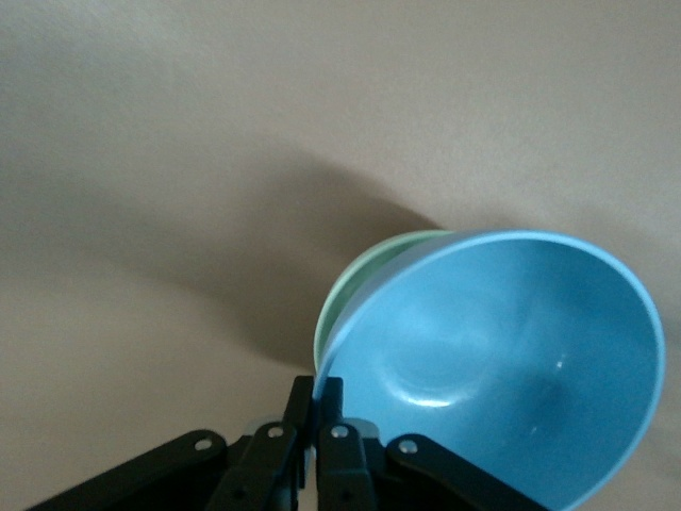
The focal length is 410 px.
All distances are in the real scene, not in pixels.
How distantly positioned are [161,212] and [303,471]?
7.08 inches

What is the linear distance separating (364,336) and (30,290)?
21.6 cm

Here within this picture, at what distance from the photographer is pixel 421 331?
0.615ft

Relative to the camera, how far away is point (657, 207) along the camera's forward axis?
10.97 inches

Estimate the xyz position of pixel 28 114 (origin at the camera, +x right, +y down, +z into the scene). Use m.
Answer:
(-0.174, -0.080, 0.225)

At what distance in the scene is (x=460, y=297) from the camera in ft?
0.60

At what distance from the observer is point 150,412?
0.29m

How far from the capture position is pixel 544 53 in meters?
0.24

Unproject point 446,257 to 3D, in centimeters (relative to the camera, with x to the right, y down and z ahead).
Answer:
(4.2, -0.1, 17.0)

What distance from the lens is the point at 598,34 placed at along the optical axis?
0.24 meters

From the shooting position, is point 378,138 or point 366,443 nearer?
point 366,443

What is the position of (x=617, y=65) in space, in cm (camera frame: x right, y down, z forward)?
(16.7, -11.9, 24.9)

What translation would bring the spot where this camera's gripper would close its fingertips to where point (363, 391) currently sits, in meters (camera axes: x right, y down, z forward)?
(0.019, -0.004, 0.019)

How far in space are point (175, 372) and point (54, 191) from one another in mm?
134

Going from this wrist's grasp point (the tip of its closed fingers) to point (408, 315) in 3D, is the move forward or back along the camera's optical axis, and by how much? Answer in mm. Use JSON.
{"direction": "forward", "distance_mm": 20}

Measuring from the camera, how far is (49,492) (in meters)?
0.29

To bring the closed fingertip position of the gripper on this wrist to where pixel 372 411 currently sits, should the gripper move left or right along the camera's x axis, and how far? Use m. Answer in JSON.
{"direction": "right", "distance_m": 0.023}

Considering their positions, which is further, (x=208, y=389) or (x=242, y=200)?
(x=208, y=389)

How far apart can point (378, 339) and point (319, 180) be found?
0.11 meters

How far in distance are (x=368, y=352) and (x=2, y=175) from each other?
0.23 m

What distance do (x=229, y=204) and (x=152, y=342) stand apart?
0.11 metres

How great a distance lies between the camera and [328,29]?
0.23 metres

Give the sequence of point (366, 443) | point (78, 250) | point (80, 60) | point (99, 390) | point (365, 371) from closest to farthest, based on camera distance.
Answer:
point (366, 443)
point (365, 371)
point (80, 60)
point (78, 250)
point (99, 390)

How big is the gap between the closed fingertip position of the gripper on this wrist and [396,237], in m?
0.09

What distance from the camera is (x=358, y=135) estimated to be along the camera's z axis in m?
0.25

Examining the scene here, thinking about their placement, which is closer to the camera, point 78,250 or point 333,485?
point 333,485

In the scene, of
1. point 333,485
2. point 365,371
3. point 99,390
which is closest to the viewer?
point 333,485
